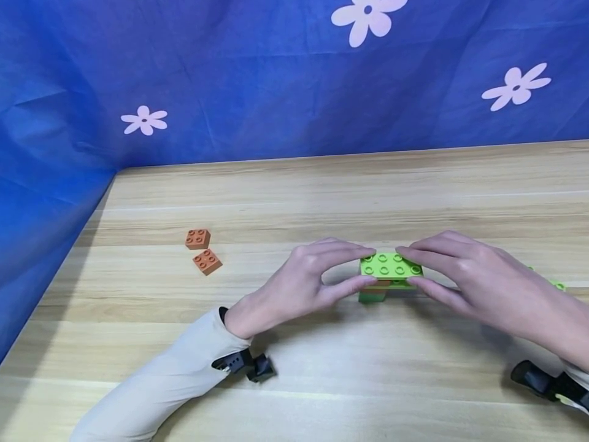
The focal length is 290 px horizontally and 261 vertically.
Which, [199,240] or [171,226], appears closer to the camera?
[199,240]

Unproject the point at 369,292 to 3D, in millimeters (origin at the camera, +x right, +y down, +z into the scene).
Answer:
(94, 100, 364)

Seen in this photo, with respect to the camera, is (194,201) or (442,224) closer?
(442,224)

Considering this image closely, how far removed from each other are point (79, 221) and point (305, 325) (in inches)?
17.73

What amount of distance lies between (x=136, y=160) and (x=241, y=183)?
242mm

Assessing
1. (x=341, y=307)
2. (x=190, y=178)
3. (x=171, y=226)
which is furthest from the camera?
(x=190, y=178)

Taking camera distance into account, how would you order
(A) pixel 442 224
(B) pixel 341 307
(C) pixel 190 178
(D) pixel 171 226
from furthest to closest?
1. (C) pixel 190 178
2. (D) pixel 171 226
3. (A) pixel 442 224
4. (B) pixel 341 307

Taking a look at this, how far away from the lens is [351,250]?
0.308 meters

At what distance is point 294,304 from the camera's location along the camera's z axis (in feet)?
0.941

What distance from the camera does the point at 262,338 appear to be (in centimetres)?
38.3

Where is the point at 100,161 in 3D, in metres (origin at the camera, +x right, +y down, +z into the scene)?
(-0.389, -0.133, 0.577)

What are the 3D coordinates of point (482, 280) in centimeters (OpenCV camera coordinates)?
(15.3, 5.4, 23.8)

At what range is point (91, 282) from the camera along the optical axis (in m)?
0.460

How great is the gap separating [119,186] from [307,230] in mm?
404

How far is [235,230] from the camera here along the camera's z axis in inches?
19.45

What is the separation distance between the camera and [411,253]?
0.304 meters

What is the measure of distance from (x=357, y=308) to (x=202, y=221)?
30.5cm

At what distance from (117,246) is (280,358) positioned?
1.136ft

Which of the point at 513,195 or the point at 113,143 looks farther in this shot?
the point at 113,143

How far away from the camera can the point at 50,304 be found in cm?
44.6

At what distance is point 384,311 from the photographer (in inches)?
15.30

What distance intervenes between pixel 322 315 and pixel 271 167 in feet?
1.076

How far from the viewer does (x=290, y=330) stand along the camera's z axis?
0.386 m
